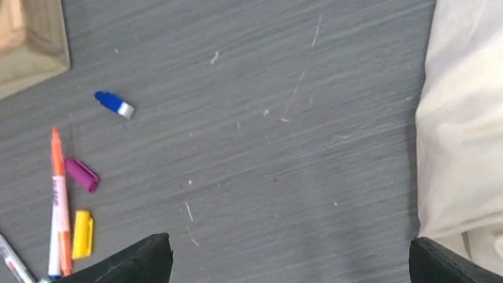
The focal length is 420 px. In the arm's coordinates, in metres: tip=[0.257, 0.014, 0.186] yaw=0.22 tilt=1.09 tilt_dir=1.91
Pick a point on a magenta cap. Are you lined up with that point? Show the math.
Magenta cap: at (78, 170)
Going straight down, the gripper lands at: (345, 262)
Offset right in the picture ≈ -0.233 m
Offset up in the picture ≈ 0.082 m
Picture right, in the arm's axes = (cos(yaw), sin(yaw)) = (cos(0.22), sin(0.22)) = (0.976, 0.218)
Picture up, in the arm's axes = (-sin(yaw), cos(yaw)) = (-0.218, 0.976)
Move = offset right × picture right + offset up × picture up = -0.233 × (0.976, 0.218) + 0.082 × (-0.218, 0.976) = (-0.245, 0.029) m
Target = tip + move = (0.257, 0.014) + (-0.245, 0.029) = (0.012, 0.043) m
Length of the move = √((-0.245)² + 0.029²) = 0.247 m
Lined up (within 0.02 m)? 0.247 ≥ 0.02, so no
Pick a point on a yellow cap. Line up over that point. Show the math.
Yellow cap: at (82, 242)
Going straight down, the gripper lands at: (345, 262)
Offset right in the picture ≈ -0.224 m
Offset up in the picture ≈ 0.017 m
Picture right, in the arm's axes = (cos(yaw), sin(yaw)) = (cos(0.22), sin(0.22)) = (0.976, 0.218)
Picture up, in the arm's axes = (-sin(yaw), cos(yaw)) = (-0.218, 0.976)
Move = offset right × picture right + offset up × picture up = -0.224 × (0.976, 0.218) + 0.017 × (-0.218, 0.976) = (-0.222, -0.032) m
Target = tip + move = (0.257, 0.014) + (-0.222, -0.032) = (0.035, -0.018) m
Length of the move = √((-0.222)² + (-0.032)²) = 0.224 m
Lined up to begin with (within 0.02 m)? 0.224 ≥ 0.02, so no
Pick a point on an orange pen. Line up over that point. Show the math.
Orange pen: at (61, 210)
Going straight down, the gripper lands at: (345, 262)
Offset right in the picture ≈ -0.246 m
Offset up in the picture ≈ 0.046 m
Picture right, in the arm's axes = (cos(yaw), sin(yaw)) = (cos(0.22), sin(0.22)) = (0.976, 0.218)
Picture up, in the arm's axes = (-sin(yaw), cos(yaw)) = (-0.218, 0.976)
Move = offset right × picture right + offset up × picture up = -0.246 × (0.976, 0.218) + 0.046 × (-0.218, 0.976) = (-0.250, -0.009) m
Target = tip + move = (0.257, 0.014) + (-0.250, -0.009) = (0.007, 0.005) m
Length of the move = √((-0.250)² + (-0.009)²) = 0.250 m
Lined up to begin with (within 0.02 m)? 0.250 ≥ 0.02, so no
